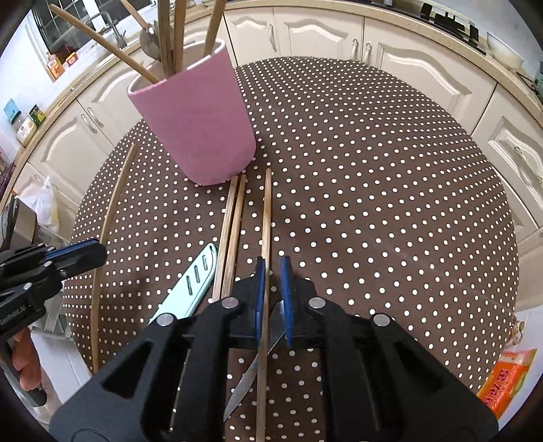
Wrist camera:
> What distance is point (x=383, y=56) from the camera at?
Depth: 16.5in.
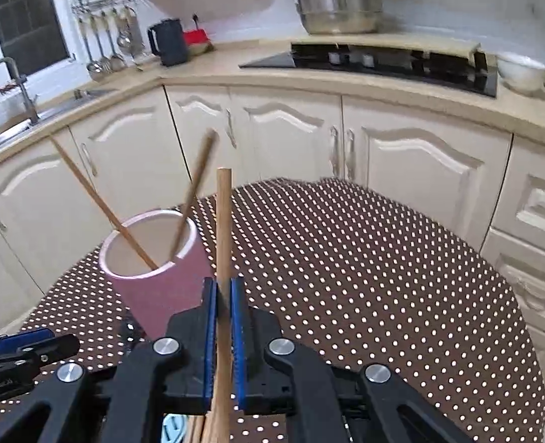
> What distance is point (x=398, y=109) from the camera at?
Depth: 23.8in.
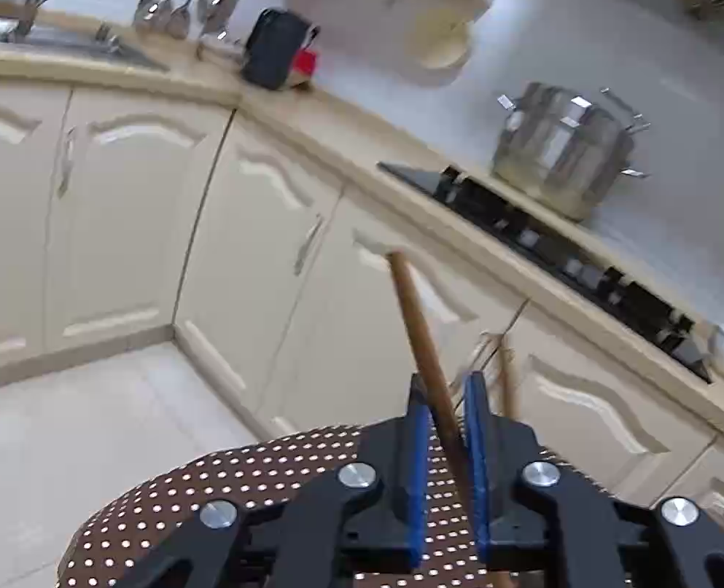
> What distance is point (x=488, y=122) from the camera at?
Depth: 48.8in.
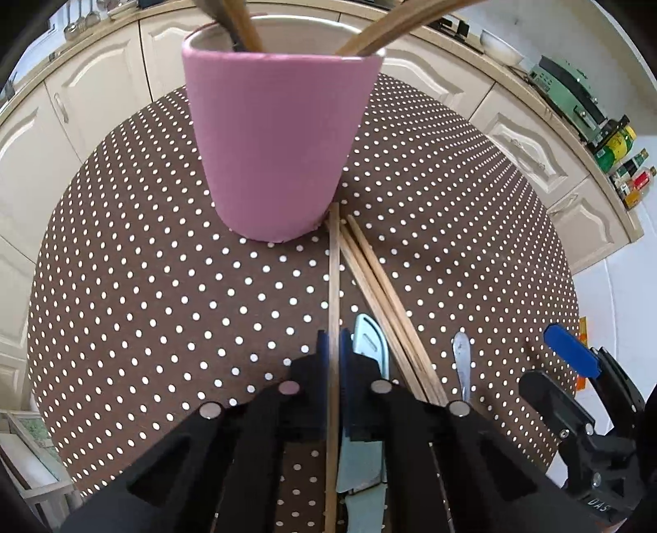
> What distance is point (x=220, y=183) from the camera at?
Depth: 4.1in.
